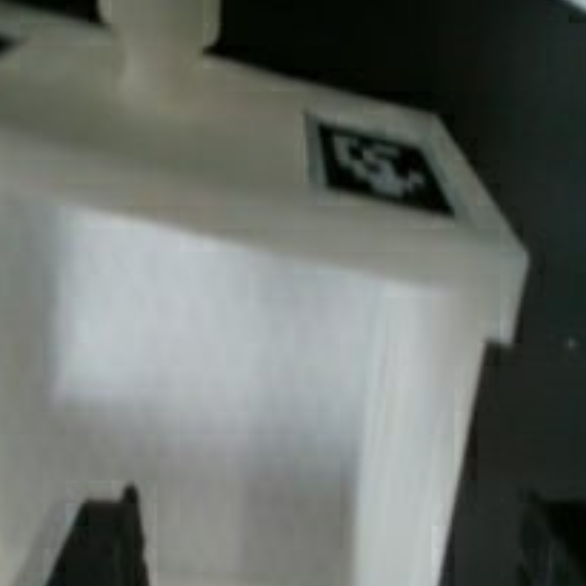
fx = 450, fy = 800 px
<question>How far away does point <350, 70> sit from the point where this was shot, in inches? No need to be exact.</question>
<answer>Maybe 4 inches.</answer>
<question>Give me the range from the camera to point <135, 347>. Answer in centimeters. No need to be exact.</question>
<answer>Looks like 11 centimeters.</answer>
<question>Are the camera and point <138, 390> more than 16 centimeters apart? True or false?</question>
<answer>false</answer>
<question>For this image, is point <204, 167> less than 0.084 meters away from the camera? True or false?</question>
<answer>true</answer>
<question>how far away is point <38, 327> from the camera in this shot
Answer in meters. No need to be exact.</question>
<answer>Roughly 0.11 meters from the viewpoint.</answer>
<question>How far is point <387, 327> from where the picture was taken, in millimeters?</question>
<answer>105 millimeters, roughly.</answer>
